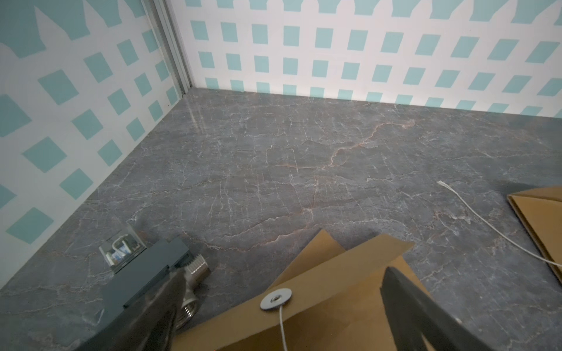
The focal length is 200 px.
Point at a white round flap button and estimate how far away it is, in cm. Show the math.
Pixel: (278, 296)
Endpoints: (260, 307), (290, 290)
Size in the image = sqrt((290 - 260)**2 + (307 - 290)**2) = 34 px
True size ~ 2.4 cm
Depth = focal length * true size / size in the image = 200 * 2.4 / 34 = 14.1 cm
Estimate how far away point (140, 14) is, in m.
0.342
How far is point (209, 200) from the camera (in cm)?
23.0
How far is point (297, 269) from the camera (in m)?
0.179
